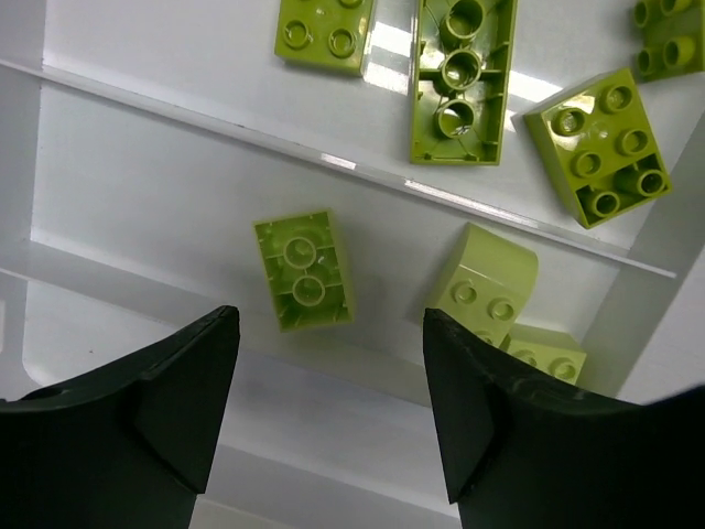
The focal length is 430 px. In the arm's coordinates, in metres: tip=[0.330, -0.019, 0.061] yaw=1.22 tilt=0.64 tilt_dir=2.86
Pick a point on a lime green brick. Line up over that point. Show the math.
Lime green brick: pixel (303, 270)
Where the gripper would land: (335, 294)
Gap right in the picture ≈ -0.012 m
Gap up in the picture ≈ 0.010 m
Picture right, in the arm's axes = (cos(yaw), sin(yaw)) = (cos(1.22), sin(1.22)) = (0.344, 0.939)
Picture up, in the arm's axes = (-sin(yaw), cos(yaw)) = (-0.939, 0.344)
Move = gap right × picture right + gap up × picture up = -0.012 × (0.344, 0.939) + 0.010 × (-0.939, 0.344) = (-0.014, -0.008) m
Goal = tip + move = (0.330, -0.019) + (-0.014, -0.008) = (0.316, -0.027) m
Length of the move = √((-0.014)² + (-0.008)²) = 0.016 m
Lined up already (within 0.02 m)? 0.016 < 0.02, so yes
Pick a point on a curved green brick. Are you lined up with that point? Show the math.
Curved green brick: pixel (485, 281)
Where the gripper would land: (335, 294)
Gap right in the picture ≈ 0.059 m
Gap up in the picture ≈ 0.007 m
Picture right, in the arm's axes = (cos(yaw), sin(yaw)) = (cos(1.22), sin(1.22)) = (0.344, 0.939)
Picture up, in the arm's axes = (-sin(yaw), cos(yaw)) = (-0.939, 0.344)
Move = gap right × picture right + gap up × picture up = 0.059 × (0.344, 0.939) + 0.007 × (-0.939, 0.344) = (0.014, 0.058) m
Goal = tip + move = (0.330, -0.019) + (0.014, 0.058) = (0.344, 0.039) m
Length of the move = √(0.014² + 0.058²) = 0.060 m
Lined up (within 0.02 m)? 0.060 ≥ 0.02, so no
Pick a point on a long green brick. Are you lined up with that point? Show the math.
Long green brick: pixel (457, 76)
Where the gripper would land: (335, 294)
Gap right in the picture ≈ 0.044 m
Gap up in the picture ≈ 0.082 m
Picture right, in the arm's axes = (cos(yaw), sin(yaw)) = (cos(1.22), sin(1.22)) = (0.344, 0.939)
Picture up, in the arm's axes = (-sin(yaw), cos(yaw)) = (-0.939, 0.344)
Move = gap right × picture right + gap up × picture up = 0.044 × (0.344, 0.939) + 0.082 × (-0.939, 0.344) = (-0.062, 0.070) m
Goal = tip + move = (0.330, -0.019) + (-0.062, 0.070) = (0.268, 0.051) m
Length of the move = √((-0.062)² + 0.070²) = 0.094 m
Lined up (within 0.02 m)? 0.094 ≥ 0.02, so no
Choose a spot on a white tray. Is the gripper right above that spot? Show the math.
White tray: pixel (165, 105)
Where the gripper would land: (335, 294)
Gap right in the picture ≈ -0.072 m
Gap up in the picture ≈ 0.076 m
Picture right, in the arm's axes = (cos(yaw), sin(yaw)) = (cos(1.22), sin(1.22)) = (0.344, 0.939)
Picture up, in the arm's axes = (-sin(yaw), cos(yaw)) = (-0.939, 0.344)
Move = gap right × picture right + gap up × picture up = -0.072 × (0.344, 0.939) + 0.076 × (-0.939, 0.344) = (-0.096, -0.041) m
Goal = tip + move = (0.330, -0.019) + (-0.096, -0.041) = (0.234, -0.060) m
Length of the move = √((-0.096)² + (-0.041)²) = 0.104 m
Lined up (within 0.02 m)? 0.104 ≥ 0.02, so no
